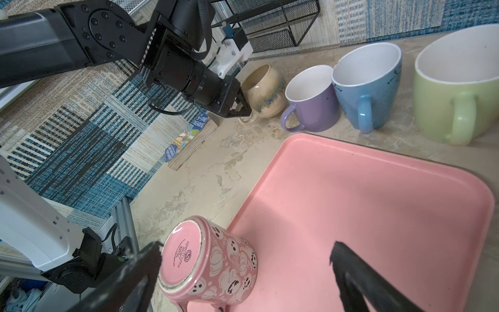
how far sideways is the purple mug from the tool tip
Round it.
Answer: 11 centimeters right
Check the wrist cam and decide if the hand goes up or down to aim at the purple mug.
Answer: up
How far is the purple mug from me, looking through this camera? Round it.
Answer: 30 centimeters
